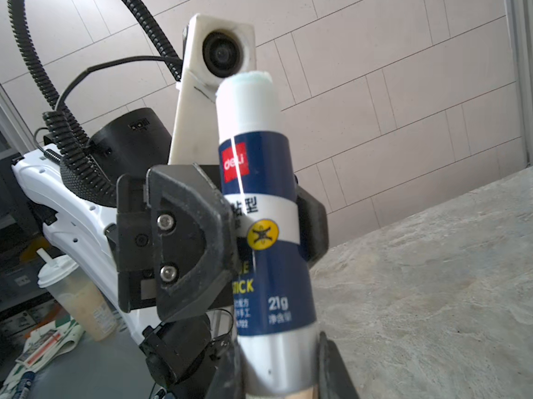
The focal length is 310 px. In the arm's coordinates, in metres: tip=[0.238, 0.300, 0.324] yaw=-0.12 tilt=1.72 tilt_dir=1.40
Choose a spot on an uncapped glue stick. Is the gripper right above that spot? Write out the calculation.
Uncapped glue stick: at (259, 153)
Going straight down, the gripper lands at: (280, 361)
Gap right in the picture ~ 0.012 m (measured parallel to the ground, though from here the point appears left of the landing spot)
Gap up in the picture ~ 0.021 m
Picture right, in the arm's axes = (cos(yaw), sin(yaw)) = (cos(-0.12), sin(-0.12)) = (0.993, -0.120)
Picture up, in the arm's axes = (-sin(yaw), cos(yaw)) = (0.120, 0.993)
Move = gap right * picture right + gap up * picture up = 0.012 * (0.993, -0.120) + 0.021 * (0.120, 0.993) = (0.014, 0.019) m
Goal = tip + move = (0.238, 0.300) + (0.014, 0.019) = (0.252, 0.319) m
Distance to move = sqrt(0.014**2 + 0.019**2) = 0.024 m
Lined up (within 0.02 m)? 0.024 >= 0.02, so no
